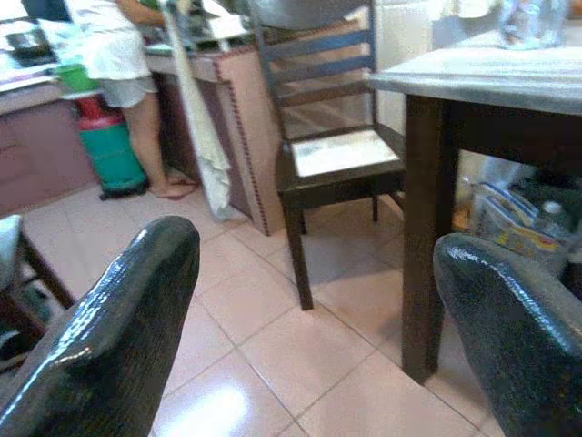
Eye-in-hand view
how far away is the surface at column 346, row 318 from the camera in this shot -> 1055 mm
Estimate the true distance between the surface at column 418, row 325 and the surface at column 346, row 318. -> 312 mm
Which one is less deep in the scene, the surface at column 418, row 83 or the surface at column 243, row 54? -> The surface at column 418, row 83
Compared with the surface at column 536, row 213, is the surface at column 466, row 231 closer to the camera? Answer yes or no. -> No
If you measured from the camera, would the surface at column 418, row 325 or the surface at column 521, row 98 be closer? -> The surface at column 521, row 98
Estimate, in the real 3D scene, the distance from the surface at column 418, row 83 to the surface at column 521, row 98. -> 128 mm
